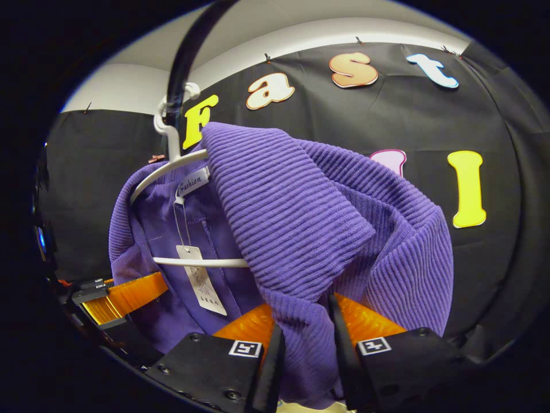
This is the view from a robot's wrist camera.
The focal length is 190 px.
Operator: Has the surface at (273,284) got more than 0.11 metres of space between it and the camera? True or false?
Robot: false
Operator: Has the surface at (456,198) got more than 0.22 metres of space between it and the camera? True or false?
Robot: true
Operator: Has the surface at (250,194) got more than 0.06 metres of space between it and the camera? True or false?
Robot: true
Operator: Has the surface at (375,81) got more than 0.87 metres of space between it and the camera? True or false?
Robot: false
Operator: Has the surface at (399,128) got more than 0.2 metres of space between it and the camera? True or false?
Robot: true
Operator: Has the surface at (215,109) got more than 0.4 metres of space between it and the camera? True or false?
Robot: true
